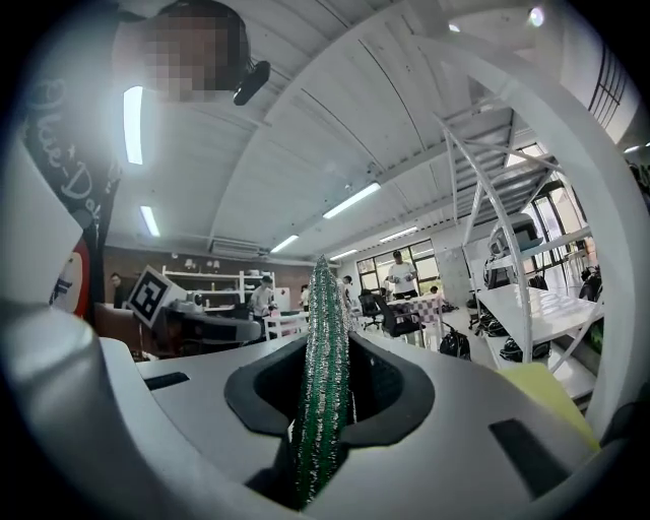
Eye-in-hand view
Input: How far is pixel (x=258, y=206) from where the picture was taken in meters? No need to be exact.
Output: 2.9 meters
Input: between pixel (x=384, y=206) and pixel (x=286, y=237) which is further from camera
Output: pixel (x=286, y=237)
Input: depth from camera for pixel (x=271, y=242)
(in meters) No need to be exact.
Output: 4.5 meters
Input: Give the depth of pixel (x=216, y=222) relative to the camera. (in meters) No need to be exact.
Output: 2.7 meters
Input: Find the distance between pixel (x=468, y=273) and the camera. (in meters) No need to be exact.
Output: 4.0 meters
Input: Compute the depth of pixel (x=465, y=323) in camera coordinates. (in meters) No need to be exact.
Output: 2.4 meters
